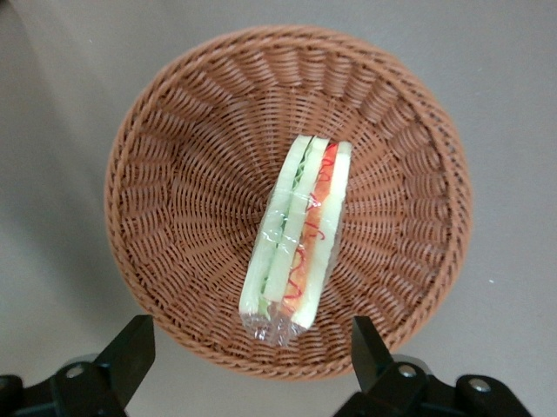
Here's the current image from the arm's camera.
> Were the photo reflected across its vertical midline, where would the round reddish-brown wicker basket near (x=173, y=182) end up, right or left?
right
> If only the right half of the picture were blacked out, would the round reddish-brown wicker basket near (x=173, y=182) be mostly blacked out too?
no
